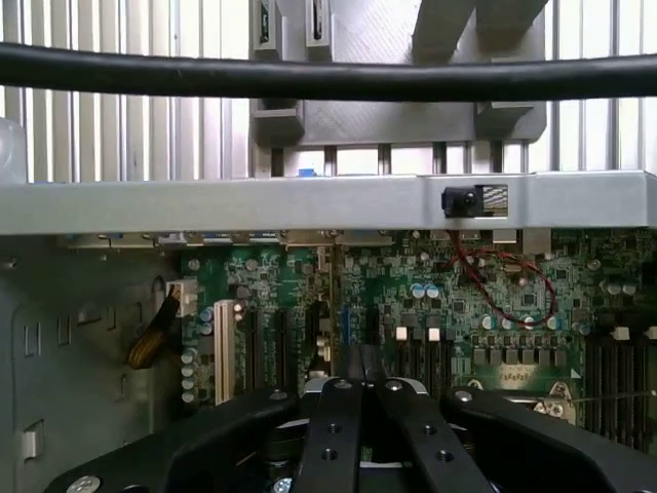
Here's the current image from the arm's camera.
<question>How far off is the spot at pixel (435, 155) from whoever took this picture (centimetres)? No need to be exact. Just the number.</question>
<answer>29</answer>
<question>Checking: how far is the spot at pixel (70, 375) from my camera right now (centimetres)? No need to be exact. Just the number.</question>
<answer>19</answer>
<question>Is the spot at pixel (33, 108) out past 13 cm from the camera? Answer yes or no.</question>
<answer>Yes</answer>
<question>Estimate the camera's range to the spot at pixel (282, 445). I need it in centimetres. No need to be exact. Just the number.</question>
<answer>10</answer>
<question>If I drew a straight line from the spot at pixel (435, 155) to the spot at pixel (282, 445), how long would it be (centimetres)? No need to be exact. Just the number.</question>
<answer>24</answer>
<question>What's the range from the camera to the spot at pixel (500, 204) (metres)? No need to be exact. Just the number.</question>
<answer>0.12</answer>
